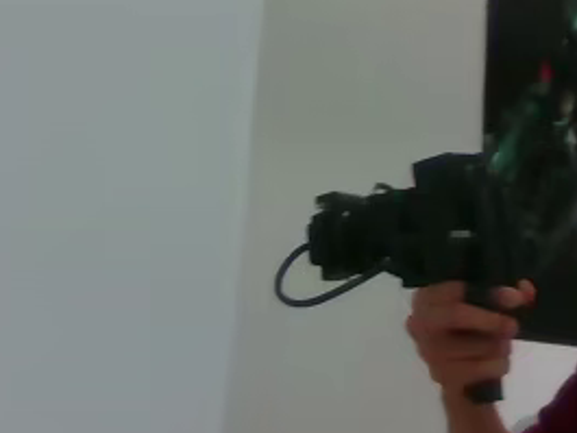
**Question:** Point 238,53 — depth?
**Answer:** About 35.5 inches

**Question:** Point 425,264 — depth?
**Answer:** About 36.7 inches

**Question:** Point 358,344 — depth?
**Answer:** About 72.1 inches

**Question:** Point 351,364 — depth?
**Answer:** About 71.8 inches

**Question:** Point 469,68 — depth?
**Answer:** About 77.2 inches

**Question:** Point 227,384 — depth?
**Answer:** About 33.1 inches

